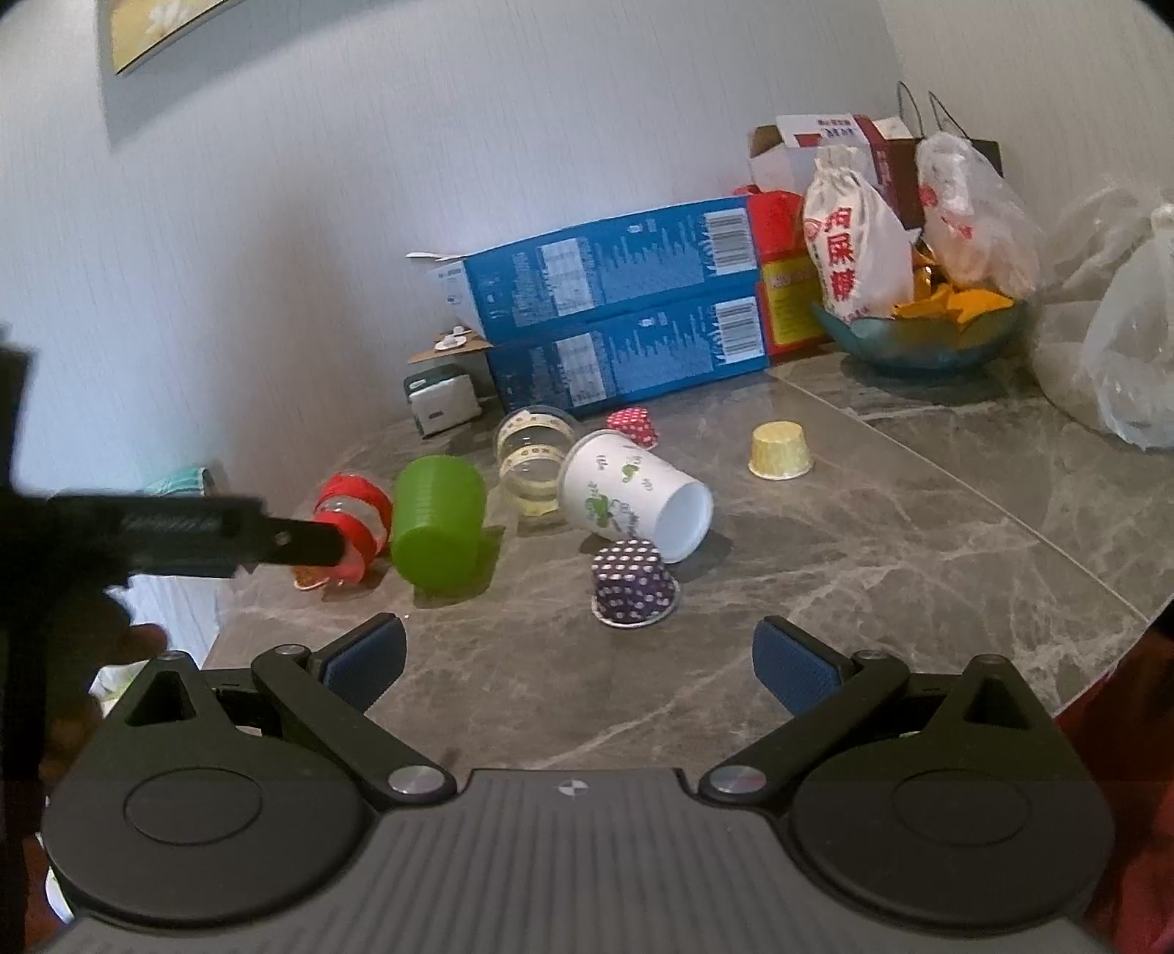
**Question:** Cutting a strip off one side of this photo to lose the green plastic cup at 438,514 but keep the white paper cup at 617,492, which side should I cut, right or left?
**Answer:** left

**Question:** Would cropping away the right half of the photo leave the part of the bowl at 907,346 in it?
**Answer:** no

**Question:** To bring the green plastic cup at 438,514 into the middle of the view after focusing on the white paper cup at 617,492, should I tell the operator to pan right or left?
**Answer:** left

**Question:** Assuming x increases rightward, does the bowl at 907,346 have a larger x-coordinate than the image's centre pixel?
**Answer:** yes

